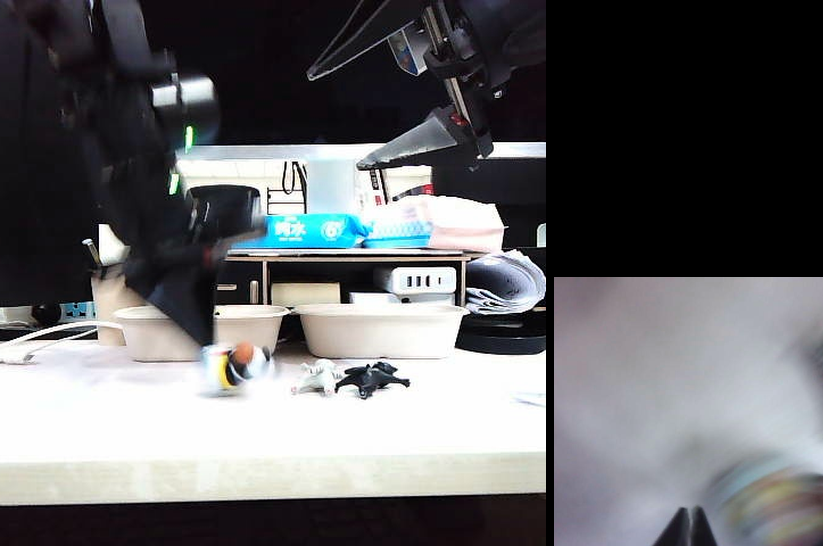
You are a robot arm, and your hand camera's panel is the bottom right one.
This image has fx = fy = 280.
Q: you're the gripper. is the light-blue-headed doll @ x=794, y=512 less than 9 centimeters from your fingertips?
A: yes
